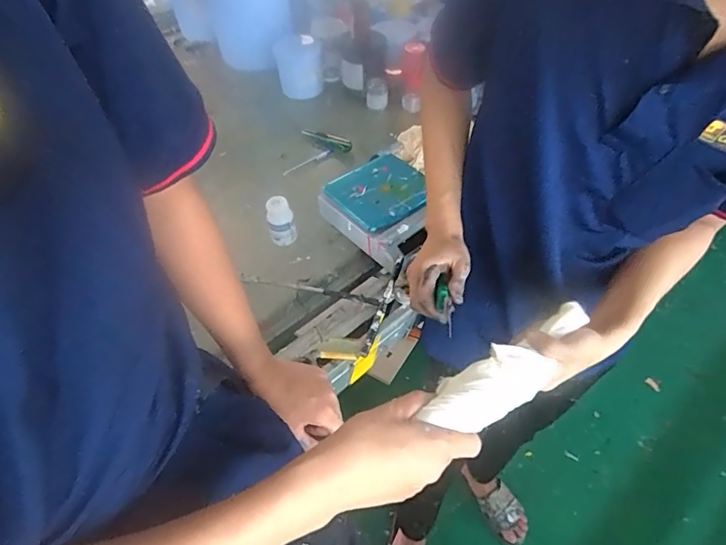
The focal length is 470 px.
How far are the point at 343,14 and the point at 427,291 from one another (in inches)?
37.27

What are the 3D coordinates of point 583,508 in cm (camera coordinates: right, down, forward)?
(61.7, 66.0, 131.7)

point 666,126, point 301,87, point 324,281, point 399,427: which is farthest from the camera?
point 301,87

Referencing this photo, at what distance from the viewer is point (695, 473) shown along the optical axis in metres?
1.364

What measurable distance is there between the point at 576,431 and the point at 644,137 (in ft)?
3.927

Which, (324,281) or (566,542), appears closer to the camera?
(324,281)

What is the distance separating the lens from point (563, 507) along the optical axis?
1.322 m

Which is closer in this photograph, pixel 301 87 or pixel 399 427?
pixel 399 427

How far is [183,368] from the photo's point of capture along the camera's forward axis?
39.0 cm

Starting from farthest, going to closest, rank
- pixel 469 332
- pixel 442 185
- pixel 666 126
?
1. pixel 469 332
2. pixel 442 185
3. pixel 666 126

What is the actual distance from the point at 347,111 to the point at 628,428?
1268 mm

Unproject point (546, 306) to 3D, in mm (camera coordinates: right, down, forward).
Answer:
(258, 47, 659)

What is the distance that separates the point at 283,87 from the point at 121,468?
1102 millimetres

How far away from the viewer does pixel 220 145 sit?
3.594 feet

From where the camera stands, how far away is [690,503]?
1.314 meters

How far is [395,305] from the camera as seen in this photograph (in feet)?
2.583

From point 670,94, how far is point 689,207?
14.3cm

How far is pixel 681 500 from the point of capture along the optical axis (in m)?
1.316

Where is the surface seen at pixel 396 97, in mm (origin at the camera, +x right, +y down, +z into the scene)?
(84, -443, 1191)

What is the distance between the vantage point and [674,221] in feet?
1.778

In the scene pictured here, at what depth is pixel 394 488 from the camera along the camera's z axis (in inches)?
16.25

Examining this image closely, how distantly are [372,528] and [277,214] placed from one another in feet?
1.739

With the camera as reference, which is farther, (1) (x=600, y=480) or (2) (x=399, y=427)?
(1) (x=600, y=480)
